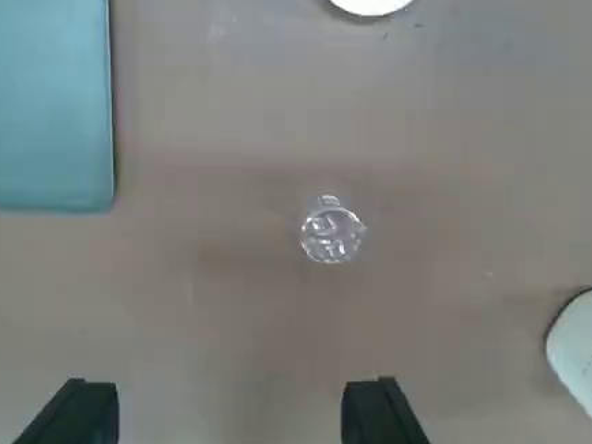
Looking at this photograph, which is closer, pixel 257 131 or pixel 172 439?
pixel 257 131

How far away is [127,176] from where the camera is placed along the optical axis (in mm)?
563

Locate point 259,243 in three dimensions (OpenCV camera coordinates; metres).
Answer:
(-0.041, 0.024, 0.593)

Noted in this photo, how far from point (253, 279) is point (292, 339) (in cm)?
9.0

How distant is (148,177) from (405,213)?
28.5 cm

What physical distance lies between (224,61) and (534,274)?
0.422 metres

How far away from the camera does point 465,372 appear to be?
2.147 feet

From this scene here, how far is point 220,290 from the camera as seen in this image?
1.991 feet

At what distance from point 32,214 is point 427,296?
0.458 metres

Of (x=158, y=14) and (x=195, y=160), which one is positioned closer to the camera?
(x=158, y=14)

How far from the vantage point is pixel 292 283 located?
0.609 meters

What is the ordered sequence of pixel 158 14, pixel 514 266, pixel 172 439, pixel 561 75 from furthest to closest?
pixel 172 439 → pixel 514 266 → pixel 561 75 → pixel 158 14

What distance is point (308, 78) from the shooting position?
0.544 m

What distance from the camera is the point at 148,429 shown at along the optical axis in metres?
0.657

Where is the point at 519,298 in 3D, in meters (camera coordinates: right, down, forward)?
(0.260, 0.090, 0.629)

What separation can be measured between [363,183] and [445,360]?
0.807 ft

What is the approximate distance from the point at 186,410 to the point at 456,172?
1.414 feet

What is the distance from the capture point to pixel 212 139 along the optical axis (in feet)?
1.827

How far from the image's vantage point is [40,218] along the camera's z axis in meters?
0.571

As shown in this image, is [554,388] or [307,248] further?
[554,388]

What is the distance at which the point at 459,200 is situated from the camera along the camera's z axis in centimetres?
59.0

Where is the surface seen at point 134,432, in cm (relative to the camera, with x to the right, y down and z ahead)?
(-20.6, 26.8, 65.8)

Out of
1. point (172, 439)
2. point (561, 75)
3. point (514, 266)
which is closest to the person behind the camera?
point (561, 75)
